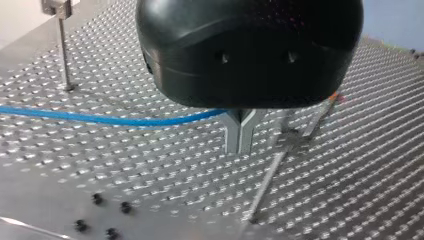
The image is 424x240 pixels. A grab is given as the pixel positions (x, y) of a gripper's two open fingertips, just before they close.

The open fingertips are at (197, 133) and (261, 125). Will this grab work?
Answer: No

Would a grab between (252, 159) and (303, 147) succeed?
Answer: Yes

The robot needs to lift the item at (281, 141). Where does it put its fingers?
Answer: [[257, 140], [308, 163]]

